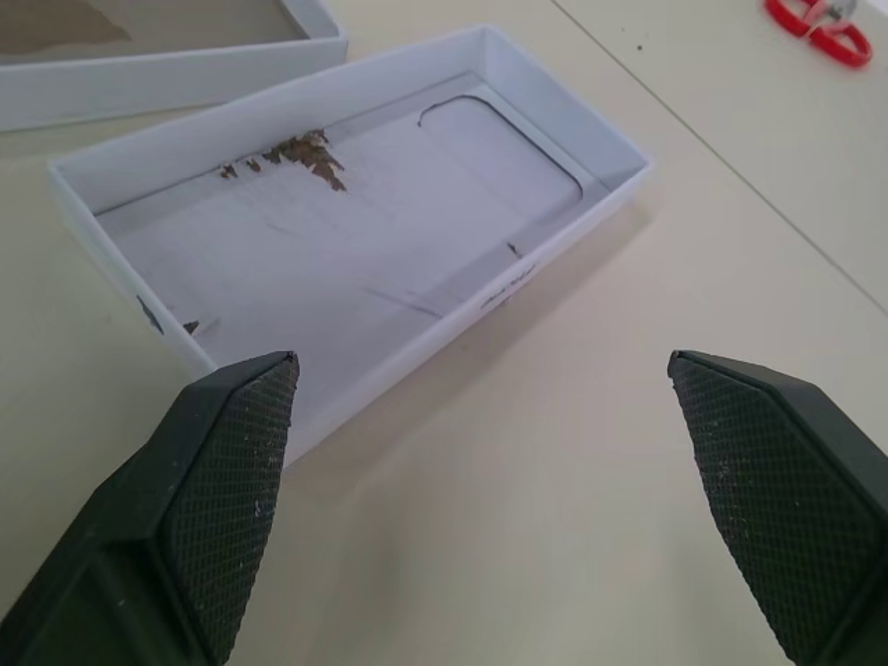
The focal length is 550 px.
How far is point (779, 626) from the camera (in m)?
0.072
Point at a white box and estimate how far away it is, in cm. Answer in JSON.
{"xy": [479, 172], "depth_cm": 24.2}
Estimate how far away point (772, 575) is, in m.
0.073
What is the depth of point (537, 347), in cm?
20.3
